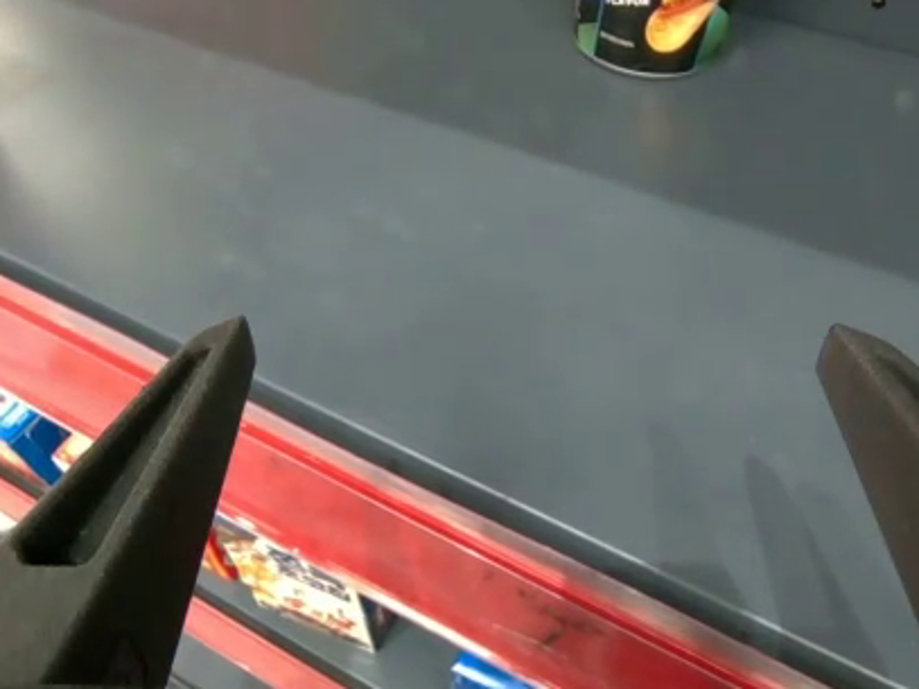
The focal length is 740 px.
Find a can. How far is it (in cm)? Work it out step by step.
Pixel: (651, 3)
Edges: (576, 19), (728, 19)
Apparent span = 728 - 576 = 152 px
Real span ≈ 6.6 cm
Depth = focal length × real span / apparent span = 740 × 6.6 / 152 = 32.1 cm
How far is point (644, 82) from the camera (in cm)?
33.0
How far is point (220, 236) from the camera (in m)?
0.26
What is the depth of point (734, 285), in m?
0.26
